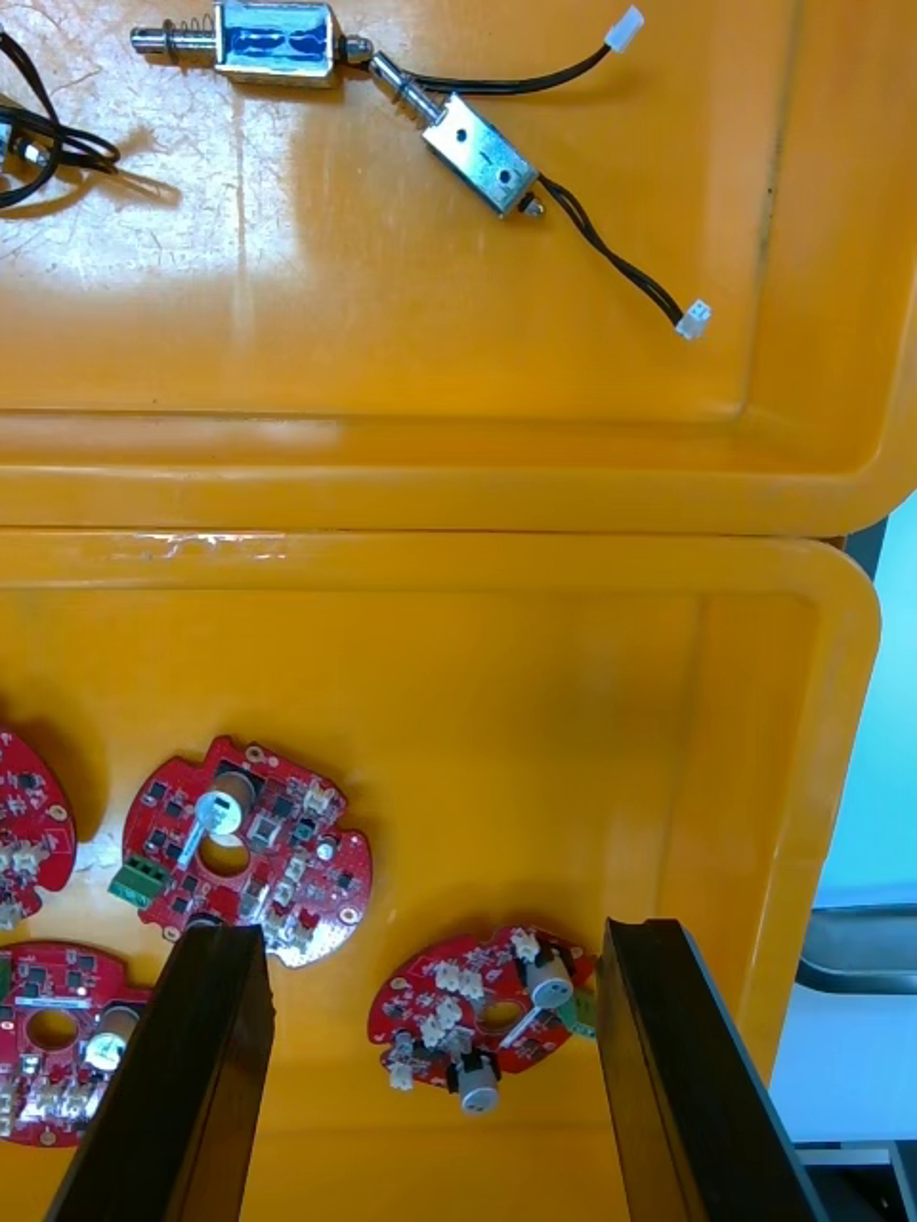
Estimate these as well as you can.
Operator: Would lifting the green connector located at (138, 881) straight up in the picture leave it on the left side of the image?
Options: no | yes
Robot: yes
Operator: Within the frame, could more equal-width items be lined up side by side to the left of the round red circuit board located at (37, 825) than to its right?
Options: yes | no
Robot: no
